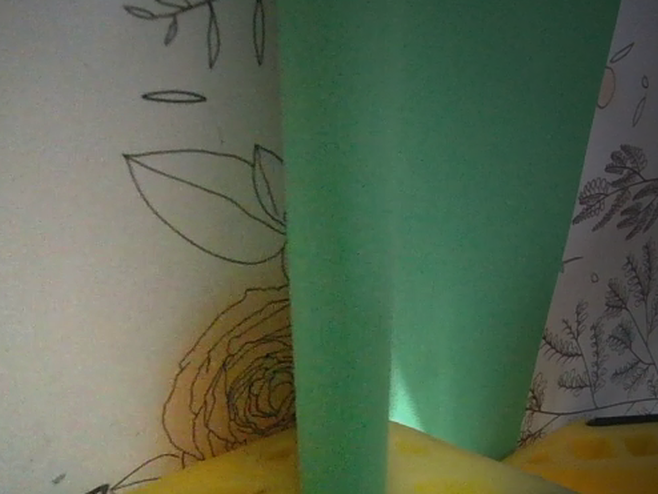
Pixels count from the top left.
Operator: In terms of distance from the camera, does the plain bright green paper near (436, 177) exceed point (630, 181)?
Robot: No.
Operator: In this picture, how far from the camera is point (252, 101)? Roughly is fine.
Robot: Roughly 7 centimeters.
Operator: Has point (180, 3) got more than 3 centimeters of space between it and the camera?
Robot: Yes.
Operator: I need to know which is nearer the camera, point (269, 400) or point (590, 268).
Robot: Point (269, 400).
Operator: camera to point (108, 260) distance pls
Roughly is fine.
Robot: Roughly 7 centimeters.
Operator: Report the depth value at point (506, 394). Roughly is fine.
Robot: Roughly 12 centimeters.
